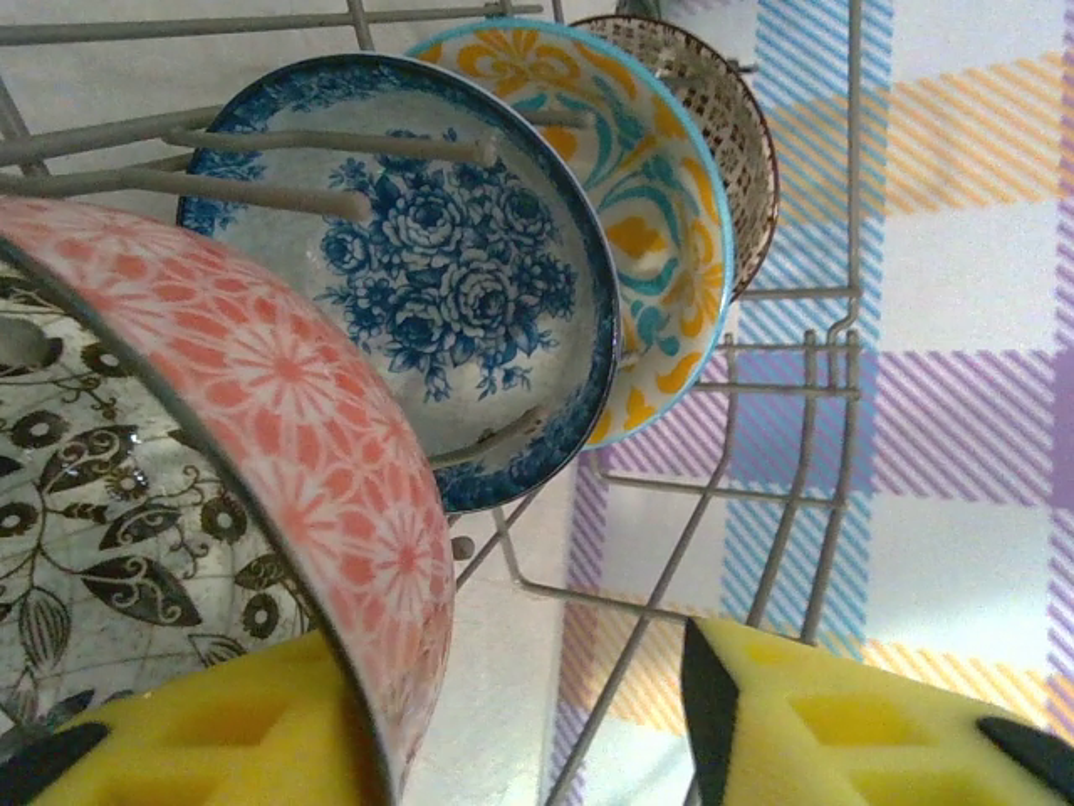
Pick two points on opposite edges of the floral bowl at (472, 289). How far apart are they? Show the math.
Physical size ≈ 10.7 cm
Opposite edges: (264, 77), (591, 428)
Apparent size = sqrt((591 - 264)^2 + (428 - 77)^2) = 480 px
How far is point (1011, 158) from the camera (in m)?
0.385
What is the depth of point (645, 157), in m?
0.167
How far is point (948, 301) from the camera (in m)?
0.393
